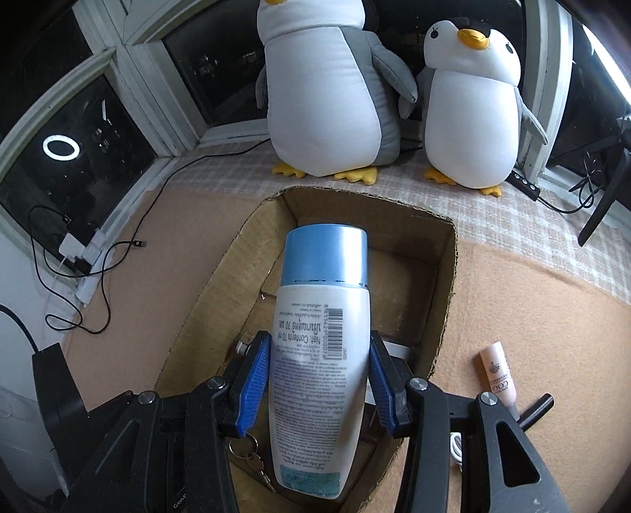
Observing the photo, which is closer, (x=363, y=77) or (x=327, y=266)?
(x=327, y=266)

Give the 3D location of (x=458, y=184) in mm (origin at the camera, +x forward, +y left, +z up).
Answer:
(259, -182, 115)

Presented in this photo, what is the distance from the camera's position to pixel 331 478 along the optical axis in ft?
0.278

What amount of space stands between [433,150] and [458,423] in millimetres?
271

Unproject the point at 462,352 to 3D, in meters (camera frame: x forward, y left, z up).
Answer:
(0.169, -0.121, -0.065)

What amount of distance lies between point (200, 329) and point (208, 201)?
0.243 meters

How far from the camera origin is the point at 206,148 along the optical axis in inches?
18.63

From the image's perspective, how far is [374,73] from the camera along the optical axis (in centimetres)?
19.1

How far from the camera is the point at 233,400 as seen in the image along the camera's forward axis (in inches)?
2.75

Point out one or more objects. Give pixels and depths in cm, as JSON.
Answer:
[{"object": "pale pink cosmetic tube", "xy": [498, 375], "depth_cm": 13.7}, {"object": "light-blue cap", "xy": [325, 256], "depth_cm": 10.5}]

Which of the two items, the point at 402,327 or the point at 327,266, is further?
the point at 402,327

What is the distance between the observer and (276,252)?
0.809ft

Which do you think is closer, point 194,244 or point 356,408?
point 356,408

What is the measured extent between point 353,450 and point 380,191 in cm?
26.7

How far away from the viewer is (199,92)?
395 mm

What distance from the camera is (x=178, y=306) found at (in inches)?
10.23

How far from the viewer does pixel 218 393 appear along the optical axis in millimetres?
71

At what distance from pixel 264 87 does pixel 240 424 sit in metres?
0.364
